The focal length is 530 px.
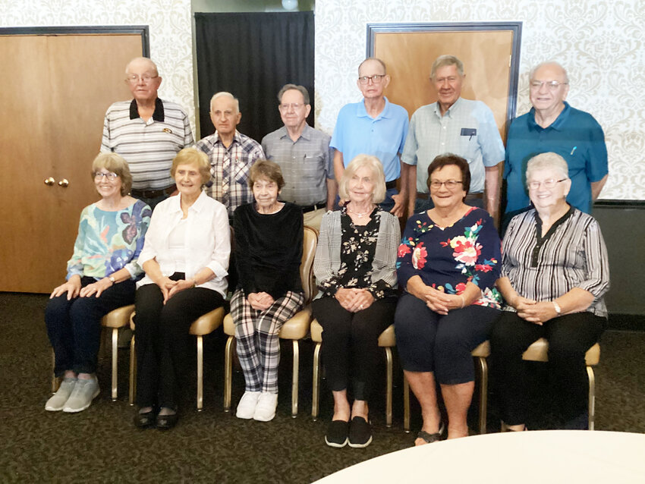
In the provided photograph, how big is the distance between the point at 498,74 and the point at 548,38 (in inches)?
14.5

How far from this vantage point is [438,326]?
225 centimetres

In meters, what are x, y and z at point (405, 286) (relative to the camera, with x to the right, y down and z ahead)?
(0.38, 0.20, 2.44)

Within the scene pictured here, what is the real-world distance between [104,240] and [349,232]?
126 cm

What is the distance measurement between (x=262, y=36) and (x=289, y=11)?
0.25 meters

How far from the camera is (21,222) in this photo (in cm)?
421

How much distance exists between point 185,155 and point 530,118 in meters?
1.82

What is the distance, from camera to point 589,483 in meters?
0.98

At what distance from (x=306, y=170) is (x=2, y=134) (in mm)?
2562

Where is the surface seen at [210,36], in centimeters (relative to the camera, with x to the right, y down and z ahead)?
(-78, -144, 375)

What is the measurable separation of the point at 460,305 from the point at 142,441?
147cm

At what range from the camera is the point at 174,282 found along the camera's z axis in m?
2.59

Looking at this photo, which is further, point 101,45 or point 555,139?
point 101,45

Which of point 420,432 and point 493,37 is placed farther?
point 493,37

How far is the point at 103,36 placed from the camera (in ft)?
12.6

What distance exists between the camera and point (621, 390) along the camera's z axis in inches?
107

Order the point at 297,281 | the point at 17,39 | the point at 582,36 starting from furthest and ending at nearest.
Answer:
the point at 17,39 → the point at 582,36 → the point at 297,281

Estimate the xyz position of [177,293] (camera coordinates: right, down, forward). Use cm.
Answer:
(-69, 24, 255)

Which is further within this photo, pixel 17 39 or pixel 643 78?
pixel 17 39

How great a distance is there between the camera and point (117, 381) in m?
2.82

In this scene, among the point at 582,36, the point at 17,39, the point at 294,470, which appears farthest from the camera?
the point at 17,39

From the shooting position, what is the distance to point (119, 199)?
2.81 m

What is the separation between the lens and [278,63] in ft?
12.2
